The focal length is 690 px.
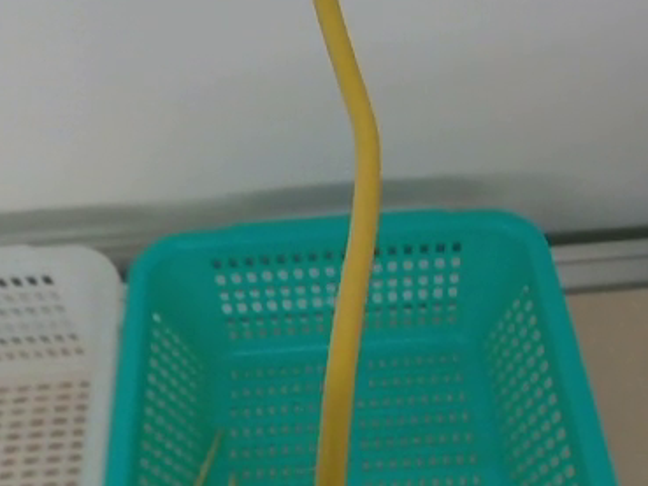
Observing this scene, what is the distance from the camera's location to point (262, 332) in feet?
1.647

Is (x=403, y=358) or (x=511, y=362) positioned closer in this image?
(x=511, y=362)

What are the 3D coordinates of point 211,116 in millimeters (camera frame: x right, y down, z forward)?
(-79, -87, 493)

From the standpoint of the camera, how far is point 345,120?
0.501m

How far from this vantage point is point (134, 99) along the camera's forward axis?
47.7 cm

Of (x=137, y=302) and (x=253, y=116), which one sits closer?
(x=137, y=302)

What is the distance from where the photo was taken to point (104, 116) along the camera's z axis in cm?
48.8

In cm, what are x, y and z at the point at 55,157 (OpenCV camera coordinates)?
(-19.9, -6.3, 51.7)

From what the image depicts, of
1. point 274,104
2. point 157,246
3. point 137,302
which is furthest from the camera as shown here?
point 274,104

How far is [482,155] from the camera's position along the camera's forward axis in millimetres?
537

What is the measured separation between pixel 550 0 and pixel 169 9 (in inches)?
9.08

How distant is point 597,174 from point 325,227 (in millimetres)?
250

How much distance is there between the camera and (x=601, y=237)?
2.064ft

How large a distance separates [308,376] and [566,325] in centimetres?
18.8

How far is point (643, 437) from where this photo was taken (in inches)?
18.34

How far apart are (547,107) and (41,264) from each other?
36.4cm

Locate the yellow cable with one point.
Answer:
(366, 243)

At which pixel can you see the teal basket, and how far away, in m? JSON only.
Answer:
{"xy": [538, 346], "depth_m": 0.409}

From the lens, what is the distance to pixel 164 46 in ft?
1.460
